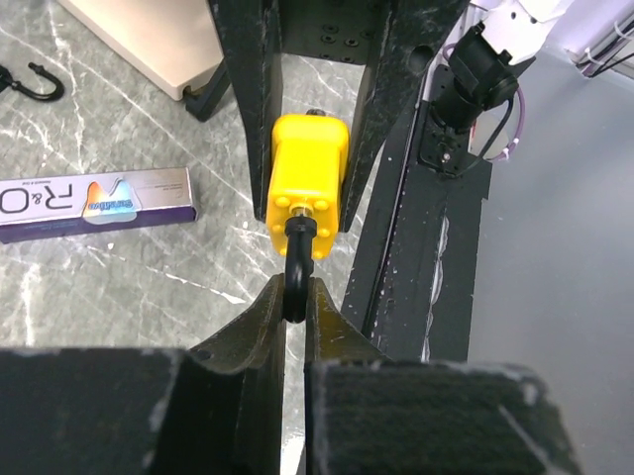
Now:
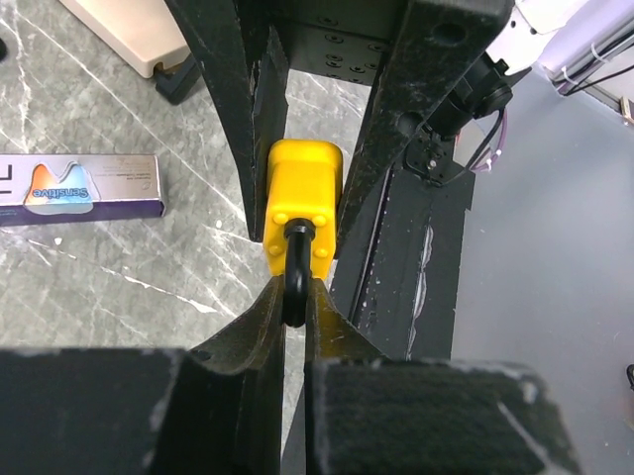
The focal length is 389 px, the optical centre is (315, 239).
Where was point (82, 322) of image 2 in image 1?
[133, 313]
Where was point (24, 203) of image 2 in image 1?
[82, 215]
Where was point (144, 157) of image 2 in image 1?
[177, 170]
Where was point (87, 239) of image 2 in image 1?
[134, 243]
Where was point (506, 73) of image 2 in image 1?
[510, 63]
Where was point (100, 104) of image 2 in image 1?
[140, 127]
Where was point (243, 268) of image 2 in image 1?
[268, 263]
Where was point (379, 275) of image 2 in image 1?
[396, 265]
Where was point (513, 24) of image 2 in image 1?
[513, 15]
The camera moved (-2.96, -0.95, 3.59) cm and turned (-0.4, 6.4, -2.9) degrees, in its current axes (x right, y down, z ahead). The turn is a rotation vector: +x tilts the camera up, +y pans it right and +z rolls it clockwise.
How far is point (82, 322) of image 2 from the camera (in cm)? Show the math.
Same point in image 1: (133, 313)
Lens distortion: small
With the camera's turn undone = (133, 313) rotated by (0.4, -6.4, 2.9) degrees = (73, 304)
Disparity in y = 304 - 322 = -18 px
Pixels from centre = 304 - 239 = 65 px
Depth = (focal length × move down - pixels from centre × move ahead) / disparity = (389 × (-0.95) - 65 × 3.59) / (-18) = (-369.55 - 233.35) / (-18) = -602.9 / (-18) = 33.5 cm
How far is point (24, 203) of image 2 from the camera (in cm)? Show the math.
Same point in image 1: (82, 215)
Lens distortion: small
With the camera's turn undone = (82, 215) rotated by (0.4, -6.4, 2.9) degrees = (20, 196)
Disparity in y = 196 - 203 = -7 px, too small to triangulate
Estimated depth ≈ 30.8 cm
